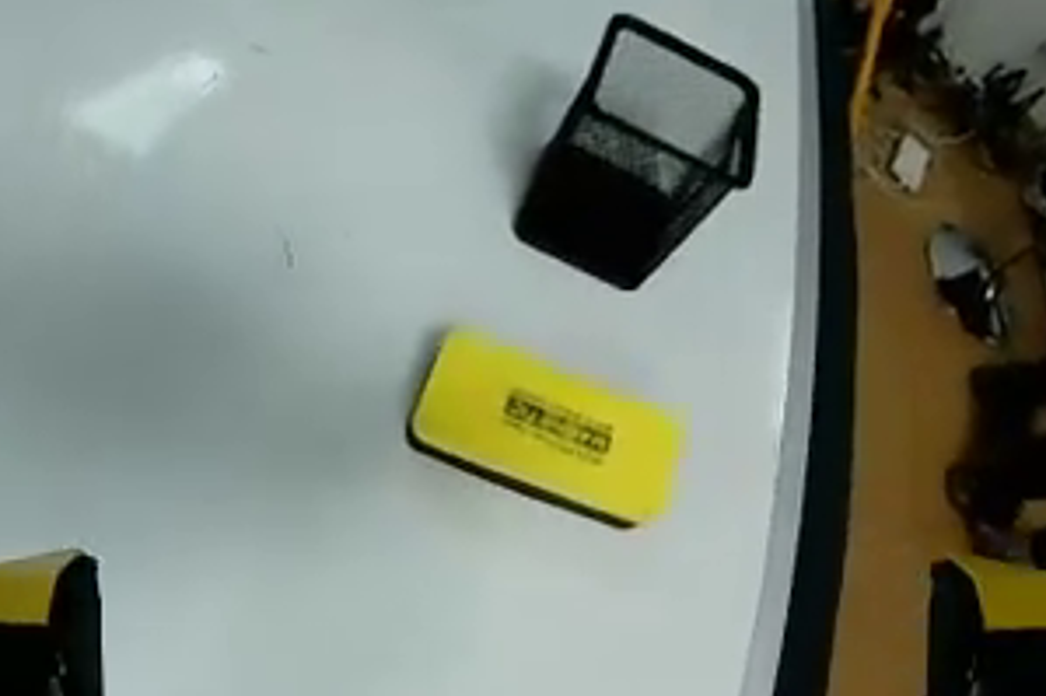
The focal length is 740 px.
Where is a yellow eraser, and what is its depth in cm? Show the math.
Location: (509, 417)
Edge pixels: (424, 382), (674, 482)
Apparent size = √((674 - 424)² + (482 - 382)²) = 269 px
True size ≈ 11.2 cm
Distance = focal length · true size / apparent size = 740 · 11.2 / 269 = 30.8 cm
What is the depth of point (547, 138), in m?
0.408
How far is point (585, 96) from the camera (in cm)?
29.0
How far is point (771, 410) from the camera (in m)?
0.359
